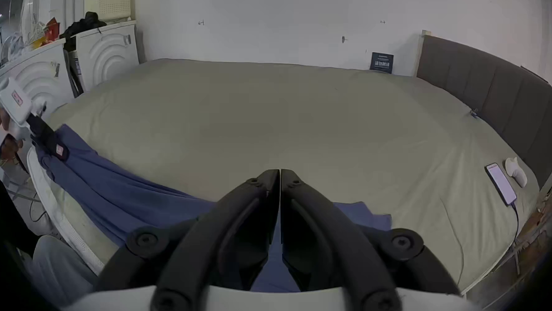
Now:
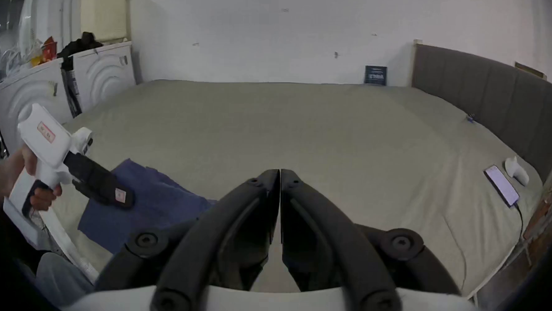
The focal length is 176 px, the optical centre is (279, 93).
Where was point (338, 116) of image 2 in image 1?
[343, 99]
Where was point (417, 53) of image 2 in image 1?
[424, 44]
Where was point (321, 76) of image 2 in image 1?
[327, 60]
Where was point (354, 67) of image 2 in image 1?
[361, 53]
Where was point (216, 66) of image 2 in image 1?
[221, 46]
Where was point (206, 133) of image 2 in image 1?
[209, 110]
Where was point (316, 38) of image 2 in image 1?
[323, 21]
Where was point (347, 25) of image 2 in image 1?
[355, 10]
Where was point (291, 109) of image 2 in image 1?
[296, 90]
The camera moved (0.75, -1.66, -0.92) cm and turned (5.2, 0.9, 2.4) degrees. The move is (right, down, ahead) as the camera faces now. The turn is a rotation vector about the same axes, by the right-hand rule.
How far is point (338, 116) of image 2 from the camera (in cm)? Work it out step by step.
Same point in image 1: (343, 99)
Lens distortion: small
Corrected for the turn = (343, 99) rotated by (-5.2, -0.9, -2.4) degrees = (341, 112)
Parallax in y = 112 − 116 = -4 px, too small to triangulate
Estimated depth ≈ 63.1 cm
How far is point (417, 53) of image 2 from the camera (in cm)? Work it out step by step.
Same point in image 1: (424, 44)
Lens distortion: too large to triangulate
Estimated depth ≈ 93.9 cm
